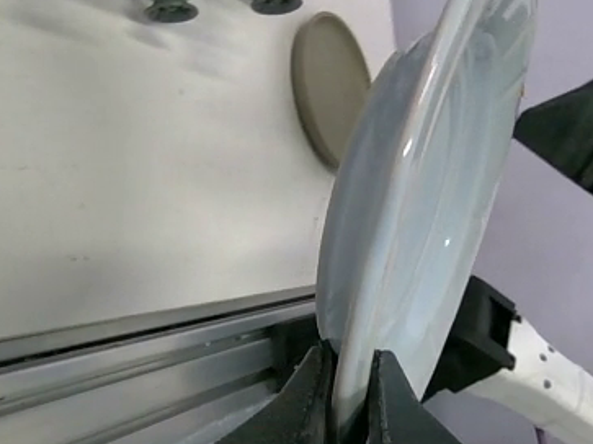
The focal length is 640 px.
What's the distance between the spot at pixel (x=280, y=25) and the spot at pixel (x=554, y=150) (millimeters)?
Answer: About 311mm.
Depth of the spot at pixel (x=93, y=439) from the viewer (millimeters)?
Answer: About 332mm.
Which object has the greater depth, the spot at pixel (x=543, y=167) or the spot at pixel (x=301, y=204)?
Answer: The spot at pixel (x=543, y=167).
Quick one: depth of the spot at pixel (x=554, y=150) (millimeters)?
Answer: About 301mm.
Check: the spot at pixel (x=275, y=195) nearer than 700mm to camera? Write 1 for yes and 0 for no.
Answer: 1
